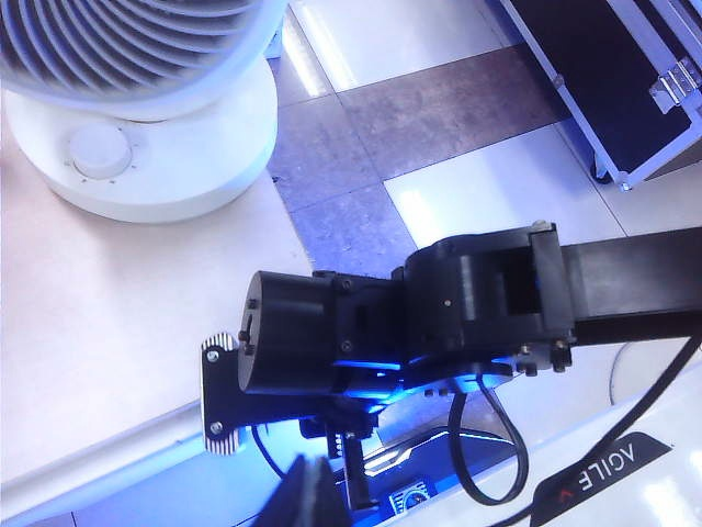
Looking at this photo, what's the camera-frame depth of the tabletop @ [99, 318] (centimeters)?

37.9 centimeters.

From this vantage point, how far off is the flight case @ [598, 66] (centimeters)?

133.8 centimeters.

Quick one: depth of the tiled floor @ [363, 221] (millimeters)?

1303 millimeters.

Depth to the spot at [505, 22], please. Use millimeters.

1668 millimeters.

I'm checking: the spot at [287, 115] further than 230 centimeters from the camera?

No.

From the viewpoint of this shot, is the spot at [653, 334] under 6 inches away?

No.

